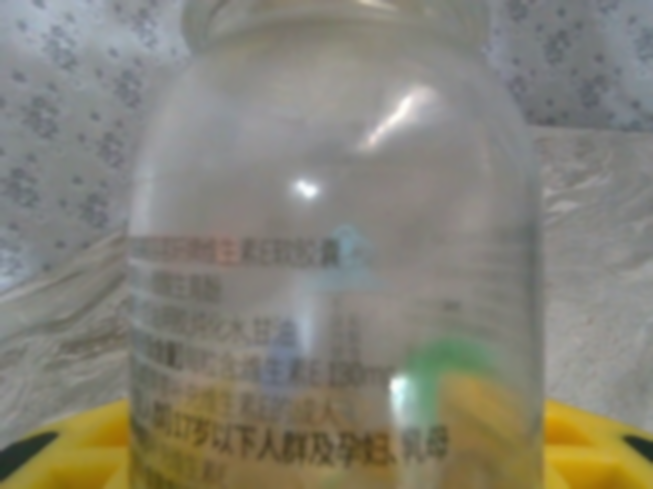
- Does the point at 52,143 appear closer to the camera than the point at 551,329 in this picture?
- no
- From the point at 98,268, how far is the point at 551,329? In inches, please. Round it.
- 19 inches
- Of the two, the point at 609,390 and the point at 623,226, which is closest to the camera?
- The point at 609,390, by the look of it.
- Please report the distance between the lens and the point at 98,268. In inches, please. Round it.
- Approximately 19 inches.
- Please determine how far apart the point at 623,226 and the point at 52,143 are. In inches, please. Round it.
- 25 inches or so.
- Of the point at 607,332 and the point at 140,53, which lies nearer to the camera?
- The point at 607,332 sits closer.
